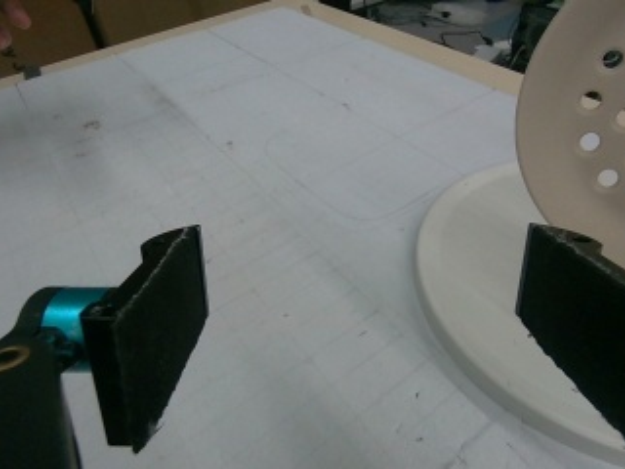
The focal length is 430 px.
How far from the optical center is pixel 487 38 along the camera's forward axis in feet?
6.56

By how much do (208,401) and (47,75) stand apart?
502 mm

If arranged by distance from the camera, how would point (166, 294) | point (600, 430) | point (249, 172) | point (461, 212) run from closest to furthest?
point (166, 294)
point (600, 430)
point (461, 212)
point (249, 172)

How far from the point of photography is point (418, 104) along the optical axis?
1.304 ft

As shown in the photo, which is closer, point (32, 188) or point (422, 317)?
point (422, 317)

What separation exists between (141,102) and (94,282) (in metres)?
0.25

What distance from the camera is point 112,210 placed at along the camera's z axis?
0.32 m

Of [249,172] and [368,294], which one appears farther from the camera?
[249,172]

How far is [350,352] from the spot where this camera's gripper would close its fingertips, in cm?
11.8

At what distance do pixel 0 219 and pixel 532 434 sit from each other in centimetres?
37.6

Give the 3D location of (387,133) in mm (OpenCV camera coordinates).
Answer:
(65, -87, 366)

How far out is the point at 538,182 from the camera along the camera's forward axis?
0.582 ft

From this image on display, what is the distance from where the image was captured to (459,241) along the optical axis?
9.82 inches

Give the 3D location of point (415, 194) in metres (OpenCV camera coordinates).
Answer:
(0.074, -0.029, 0.304)

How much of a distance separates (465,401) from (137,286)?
0.561 feet

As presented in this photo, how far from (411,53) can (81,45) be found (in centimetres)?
154.6

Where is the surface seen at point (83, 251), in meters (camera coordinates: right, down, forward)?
(-0.158, 0.011, 0.292)

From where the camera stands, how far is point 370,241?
0.897ft

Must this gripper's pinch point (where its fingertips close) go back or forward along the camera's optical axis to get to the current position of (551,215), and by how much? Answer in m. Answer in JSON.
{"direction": "forward", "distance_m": 0.065}

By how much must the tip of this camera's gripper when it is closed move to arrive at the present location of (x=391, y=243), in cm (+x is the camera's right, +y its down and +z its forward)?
(4.0, -0.3, 15.9)

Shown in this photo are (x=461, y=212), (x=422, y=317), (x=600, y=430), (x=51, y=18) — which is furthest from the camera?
(x=51, y=18)

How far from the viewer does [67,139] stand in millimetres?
404

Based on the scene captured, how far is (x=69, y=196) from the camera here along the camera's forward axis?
13.37 inches

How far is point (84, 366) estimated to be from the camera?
0.07 m

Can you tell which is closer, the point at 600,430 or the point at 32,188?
the point at 600,430

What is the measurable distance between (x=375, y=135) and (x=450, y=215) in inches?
4.95

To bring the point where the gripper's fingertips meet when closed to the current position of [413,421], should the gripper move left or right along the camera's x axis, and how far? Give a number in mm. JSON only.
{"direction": "right", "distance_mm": 35}
